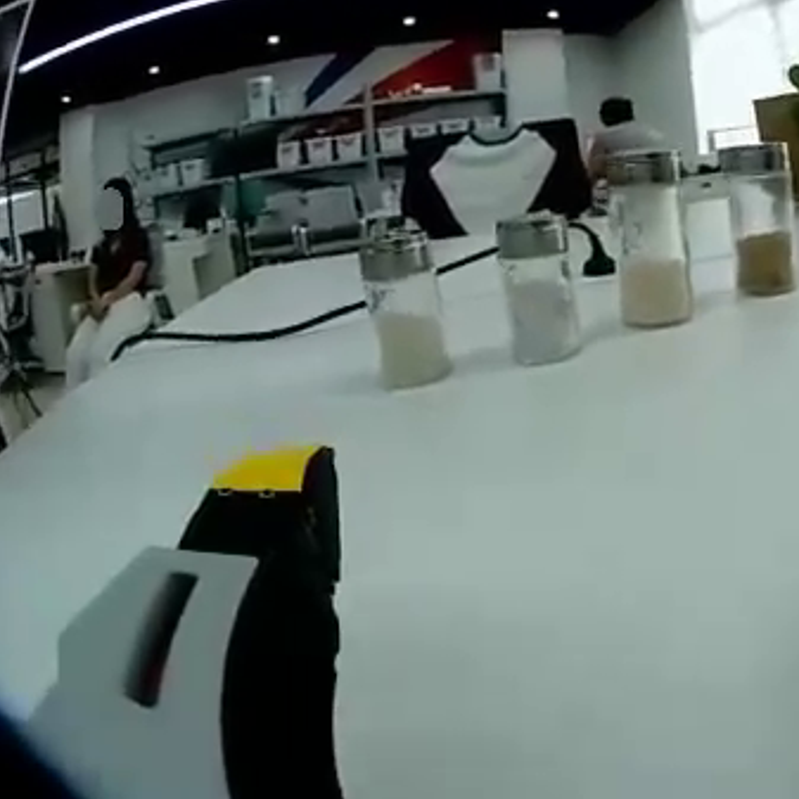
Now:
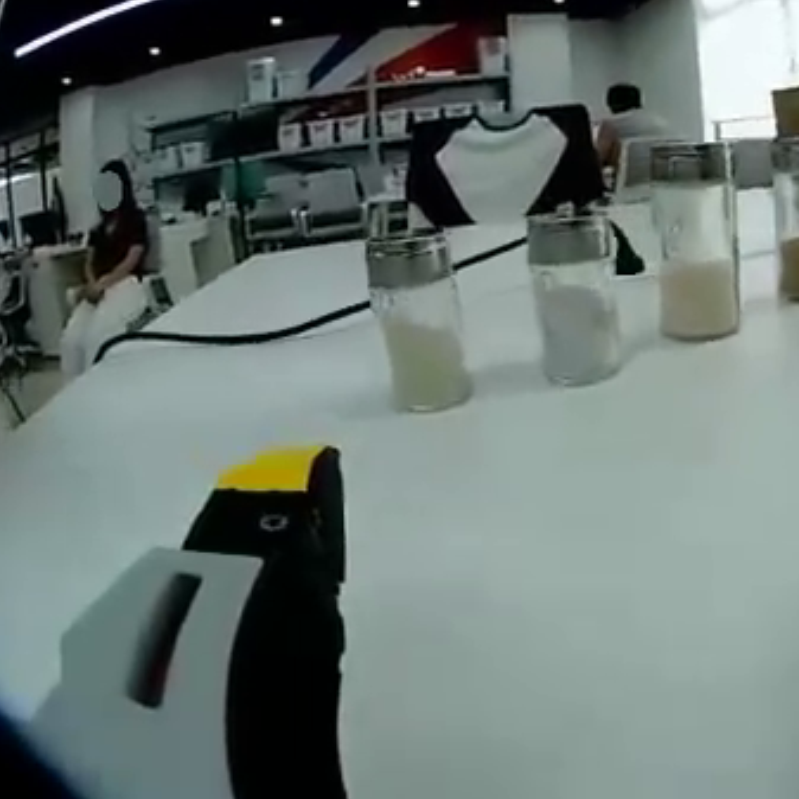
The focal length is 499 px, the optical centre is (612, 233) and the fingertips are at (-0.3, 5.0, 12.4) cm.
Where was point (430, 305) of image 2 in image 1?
[414, 295]
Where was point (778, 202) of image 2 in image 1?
[734, 204]
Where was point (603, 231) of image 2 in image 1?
[561, 230]
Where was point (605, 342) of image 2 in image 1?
[565, 328]
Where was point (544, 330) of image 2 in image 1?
[513, 320]
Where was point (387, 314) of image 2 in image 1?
[378, 306]
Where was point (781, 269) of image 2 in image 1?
[738, 264]
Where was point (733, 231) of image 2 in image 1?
[684, 228]
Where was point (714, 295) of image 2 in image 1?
[668, 286]
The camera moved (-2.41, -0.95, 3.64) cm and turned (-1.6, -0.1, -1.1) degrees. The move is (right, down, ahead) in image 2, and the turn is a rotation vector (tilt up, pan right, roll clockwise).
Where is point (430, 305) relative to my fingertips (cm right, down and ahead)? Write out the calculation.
Same point in image 1: (414, 295)
Lens distortion: small
With the camera's turn undone = (414, 295) rotated by (1.6, 0.1, 1.1) degrees = (415, 277)
Shift in y = 277 - 305 = -28 px
Pixels from centre = 277 - 233 = 44 px
Depth = (focal length * move down - pixels from centre * move ahead) / shift = (499 * (-0.95) - 44 * 3.64) / (-28) = (-474.05 - 160.16) / (-28) = -634.21 / (-28) = 22.7 cm
Right of the camera ~ -8.7 cm
Down from the camera ~ 3.4 cm
From the fingertips = (right, down, depth) - fingertips = (-8.7, 3.4, 22.7) - (-0.3, 5.0, 12.4) = (-8.4, -1.6, 10.3) cm
Between the fingers? no
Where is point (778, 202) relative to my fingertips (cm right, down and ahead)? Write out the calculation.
Same point in image 1: (734, 204)
Lens distortion: too large to triangulate
Depth by eye ~ 34.9 cm
Right of the camera ~ 12.1 cm
Down from the camera ~ -2.3 cm
From the fingertips = (right, down, depth) - fingertips = (12.1, -2.3, 34.9) - (-0.3, 5.0, 12.4) = (12.4, -7.3, 22.5) cm
Between the fingers? no
